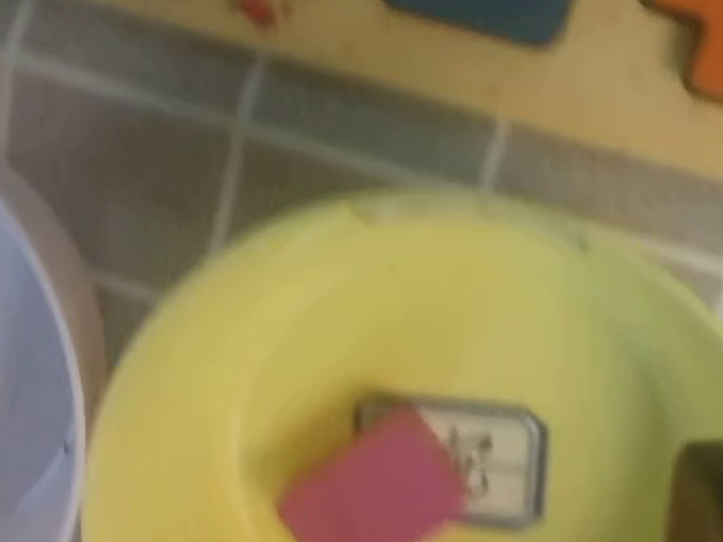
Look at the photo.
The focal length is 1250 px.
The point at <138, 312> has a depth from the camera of 10 inches.
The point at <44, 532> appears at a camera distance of 10 inches.
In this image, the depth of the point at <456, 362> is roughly 10 inches.
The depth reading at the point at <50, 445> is 10 inches.
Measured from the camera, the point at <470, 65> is 9 inches away.
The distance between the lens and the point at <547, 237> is 9 inches.
